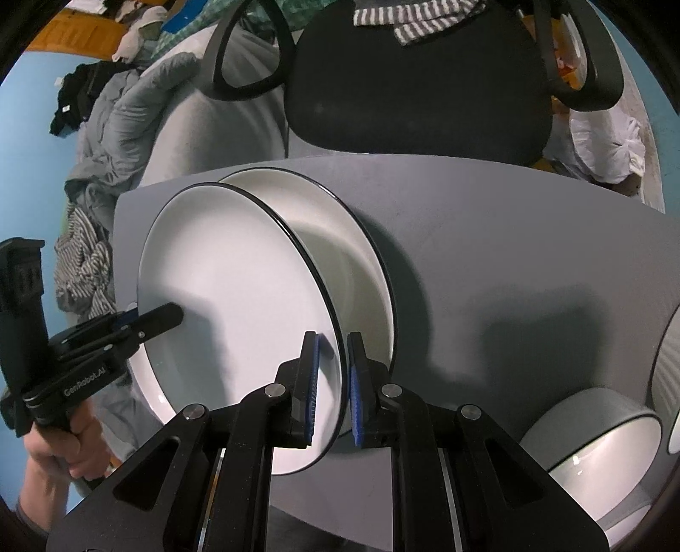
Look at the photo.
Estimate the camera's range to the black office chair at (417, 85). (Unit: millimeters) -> 295 millimeters
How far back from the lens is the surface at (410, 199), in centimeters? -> 13.1 centimeters
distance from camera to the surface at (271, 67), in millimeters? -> 740 millimeters
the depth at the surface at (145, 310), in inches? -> 6.6 inches
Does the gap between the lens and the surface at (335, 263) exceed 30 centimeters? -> no
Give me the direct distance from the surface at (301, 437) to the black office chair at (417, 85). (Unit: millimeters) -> 424 millimeters
